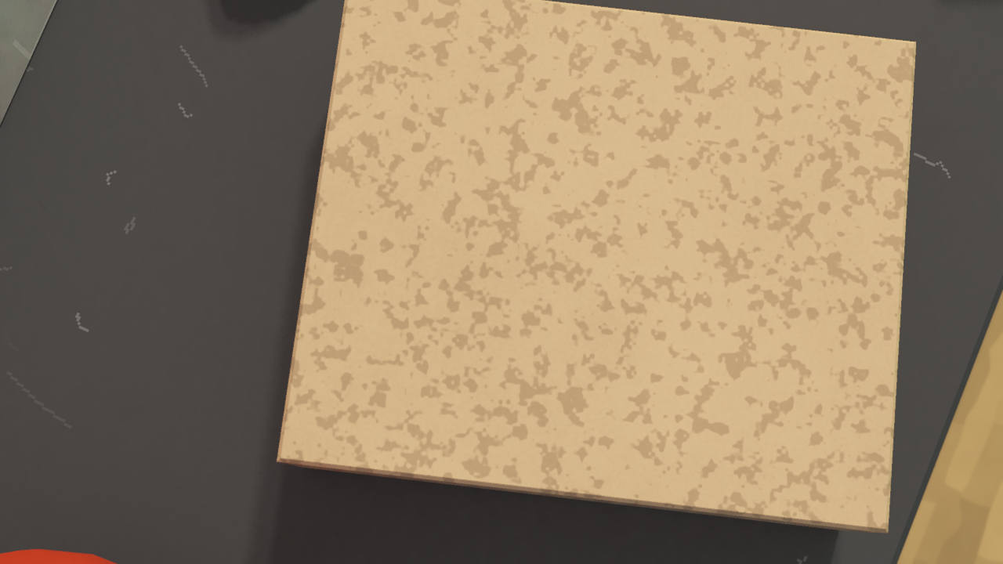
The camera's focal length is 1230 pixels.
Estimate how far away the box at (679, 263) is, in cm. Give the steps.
Actual size: about 12.3 cm
Endpoints: (312, 222), (901, 288)
Size in pixels = sqrt((901 - 312)^2 + (288 - 222)^2) = 593 px
Distance = focal length * actual size / size in pixels = 1230 * 12.3 / 593 = 25.5 cm
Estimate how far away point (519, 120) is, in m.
0.260
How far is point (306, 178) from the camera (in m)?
0.294
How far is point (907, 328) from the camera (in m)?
0.289
